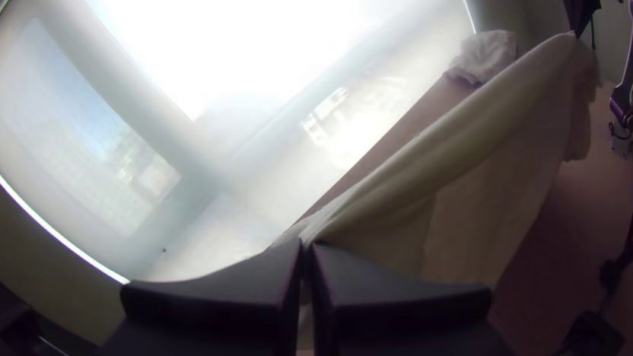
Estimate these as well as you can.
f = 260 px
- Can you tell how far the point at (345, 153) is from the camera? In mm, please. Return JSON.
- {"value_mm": 876}
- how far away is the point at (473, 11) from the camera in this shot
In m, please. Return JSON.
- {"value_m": 0.885}
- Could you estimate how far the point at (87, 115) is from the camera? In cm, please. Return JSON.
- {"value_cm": 51.0}
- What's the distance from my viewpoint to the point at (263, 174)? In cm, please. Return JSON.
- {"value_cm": 82.8}
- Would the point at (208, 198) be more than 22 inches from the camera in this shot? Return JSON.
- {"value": true}
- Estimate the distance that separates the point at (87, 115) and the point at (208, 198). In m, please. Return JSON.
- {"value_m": 0.465}
